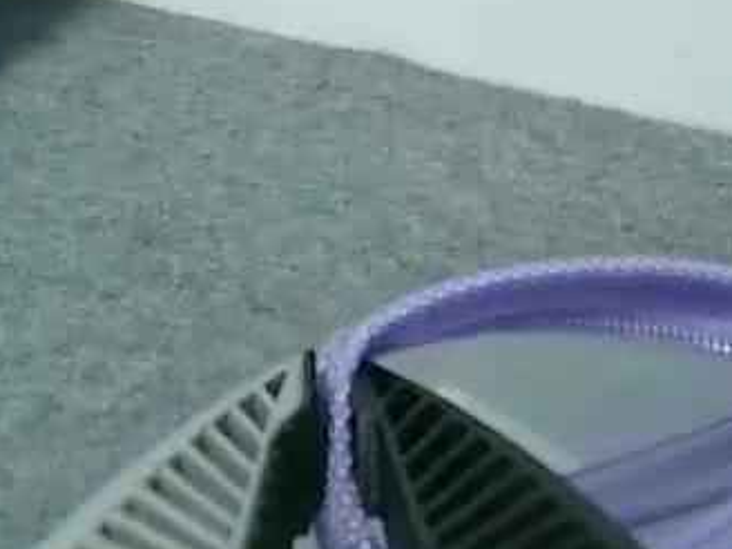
1. what is distance of the purple pouch @ (677, 391) to the camera
161 millimetres
2. I want to know how far the spot at (300, 85) is from the purple pouch @ (677, 391).
381 millimetres
3. Estimate how far from the lens the spot at (400, 251) is.
428 millimetres
4. how about the spot at (108, 289), is it farther than 200 millimetres from the camera
Yes or no?
yes
5. How far from the camera would you say the spot at (670, 52) is?
507 millimetres
6. How much farther off is the spot at (532, 114) than the spot at (730, 409)?
358 millimetres
7. I'd like to know which is nearer the camera: the spot at (90, 476) or the spot at (300, 85).
the spot at (90, 476)
8. Please determine how far apart the spot at (730, 409) and the spot at (108, 289) are.
282 millimetres
